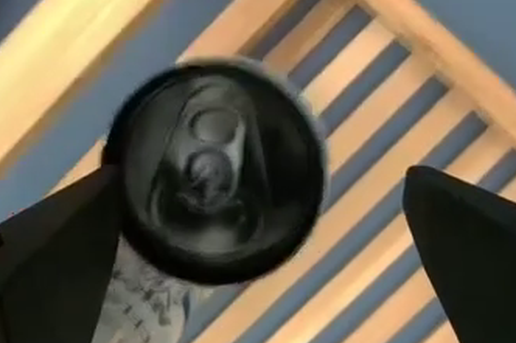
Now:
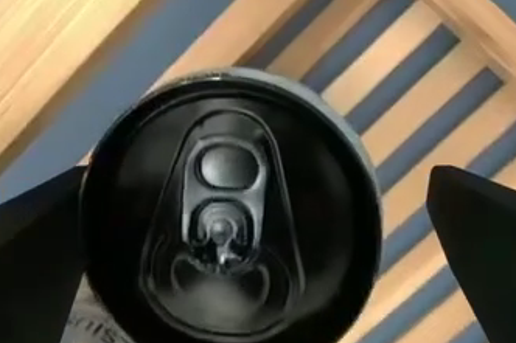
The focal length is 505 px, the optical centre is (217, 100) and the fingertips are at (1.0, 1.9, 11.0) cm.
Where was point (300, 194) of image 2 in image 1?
[270, 148]
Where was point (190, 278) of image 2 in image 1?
[184, 211]
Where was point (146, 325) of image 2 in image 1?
[150, 245]
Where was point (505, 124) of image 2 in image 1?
[451, 125]
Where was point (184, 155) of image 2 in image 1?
[182, 119]
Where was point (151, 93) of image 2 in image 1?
[156, 76]
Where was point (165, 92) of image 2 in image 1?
[167, 73]
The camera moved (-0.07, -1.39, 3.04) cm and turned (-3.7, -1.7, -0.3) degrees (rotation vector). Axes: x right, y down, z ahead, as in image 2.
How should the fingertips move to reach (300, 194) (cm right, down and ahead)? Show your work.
In image 1: (270, 148)
Lens distortion: small
Corrected for the turn = (270, 148) rotated by (3.7, 1.7, 0.3) degrees = (285, 116)
Parallax in y = 116 − 194 = -78 px
Pixels from centre = 116 − 100 = 16 px
Depth = (focal length × move down − pixels from centre × move ahead) / parallax = (505 × (-1.39) − 16 × 3.04) / (-78) = (-701.95 − 48.64) / (-78) = -750.59 / (-78) = 9.6 cm
Right of the camera = (x − centre x) × depth / focal length = (300 − 217) × 9.6 / 505 = 1.6 cm
Down from the camera = (y − centre y) × depth / focal length = (194 − 100) × 9.6 / 505 = 1.8 cm
From the fingertips = (right, down, depth) − fingertips = (1.6, 1.8, 9.6) − (1.0, 1.9, 11.0) = (0.6, -0.1, -1.4) cm
Between the fingers? yes
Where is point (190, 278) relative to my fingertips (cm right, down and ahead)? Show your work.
In image 1: (184, 211)
Lens distortion: small
Corrected for the turn = (184, 211) rotated by (3.7, 1.7, 0.3) degrees = (199, 177)
Parallax in y = 177 − 278 = -101 px
Pixels from centre = 177 − 100 = 77 px
Depth = (focal length × move down − pixels from centre × move ahead) / parallax = (505 × (-1.39) − 77 × 3.04) / (-101) = (-701.95 − 234.08) / (-101) = -936.03 / (-101) = 9.3 cm
Right of the camera = (x − centre x) × depth / focal length = (190 − 217) × 9.3 / 505 = -0.5 cm
Down from the camera = (y − centre y) × depth / focal length = (278 − 100) × 9.3 / 505 = 3.3 cm
From the fingertips = (right, down, depth) − fingertips = (-0.5, 3.3, 9.3) − (1.0, 1.9, 11.0) = (-1.5, 1.4, -1.7) cm
Between the fingers? yes
